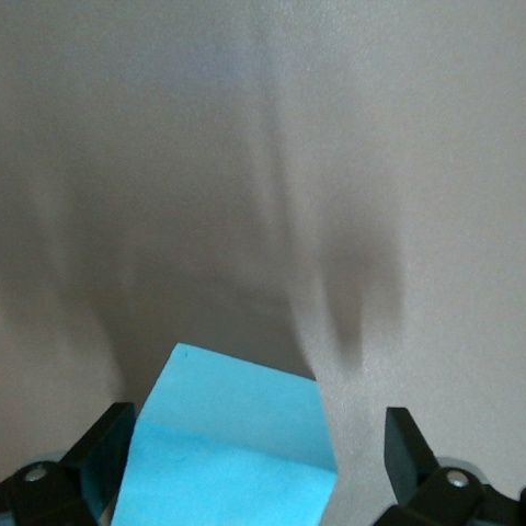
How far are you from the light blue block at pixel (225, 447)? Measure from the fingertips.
48 millimeters

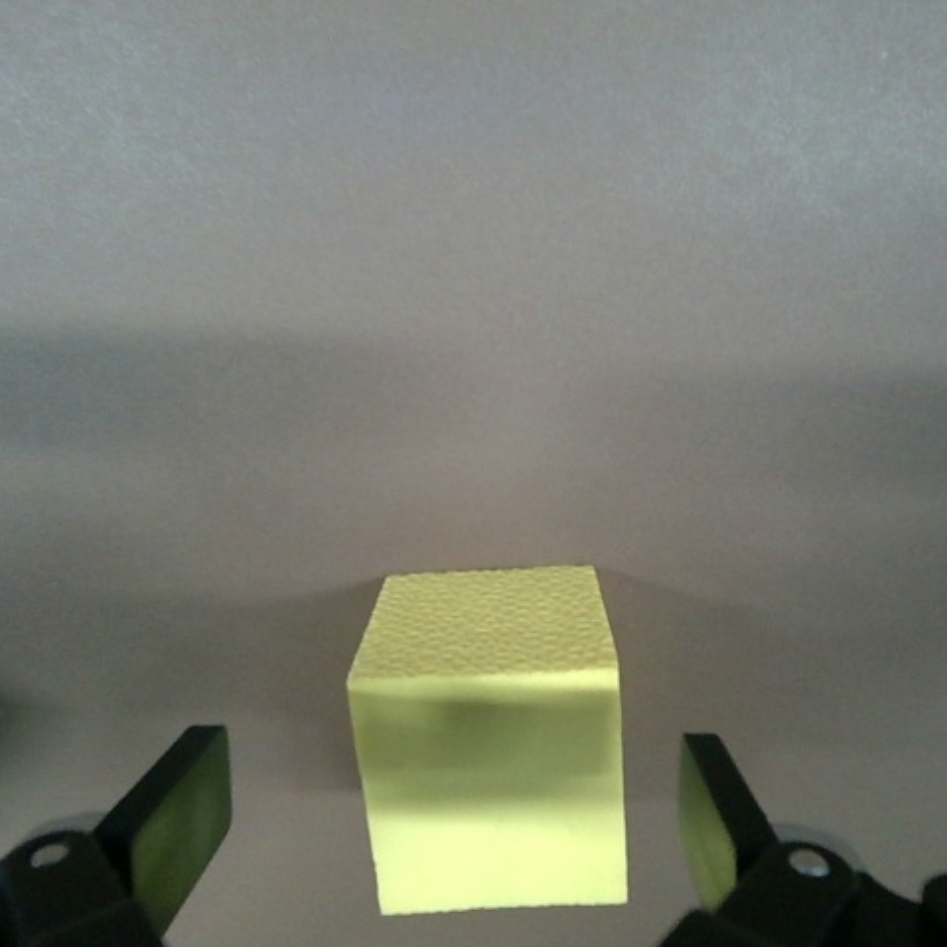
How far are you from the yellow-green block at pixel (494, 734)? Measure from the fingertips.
11 millimeters

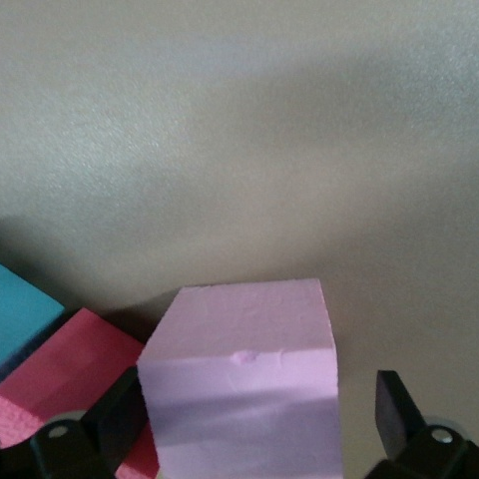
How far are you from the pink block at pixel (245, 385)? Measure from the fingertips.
45 millimeters

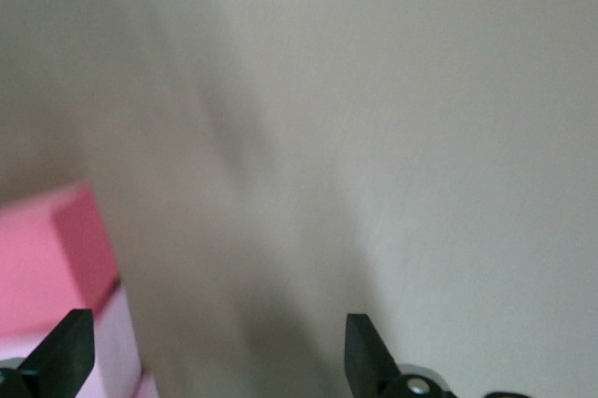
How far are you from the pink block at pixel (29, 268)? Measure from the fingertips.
109 millimeters

